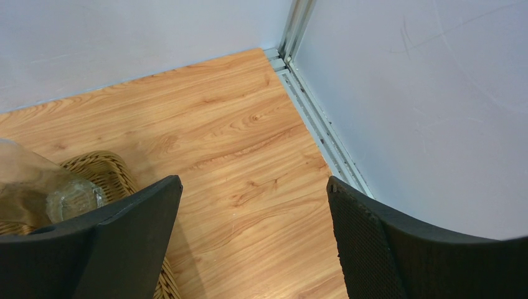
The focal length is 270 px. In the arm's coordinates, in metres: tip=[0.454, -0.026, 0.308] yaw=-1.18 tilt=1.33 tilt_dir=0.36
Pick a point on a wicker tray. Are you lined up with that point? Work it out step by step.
Wicker tray: pixel (99, 165)
Spot straight below the gripper: (232, 244)
Gap right in the image: about -0.192 m
Gap up in the image: about 0.095 m
Image right, in the arm's axes = (cos(yaw), sin(yaw)) = (cos(-1.18), sin(-1.18)) = (0.381, -0.925)
Image up, in the arm's axes = (-sin(yaw), cos(yaw)) = (0.925, 0.381)
Move = gap right * image right + gap up * image up = -0.192 * (0.381, -0.925) + 0.095 * (0.925, 0.381) = (0.015, 0.214) m
New position = tip + move = (0.454, -0.026) + (0.015, 0.214) = (0.469, 0.188) m
Distance to move = sqrt(0.015^2 + 0.214^2) = 0.215 m
Lined up (within 0.02 m)? 0.215 >= 0.02, so no
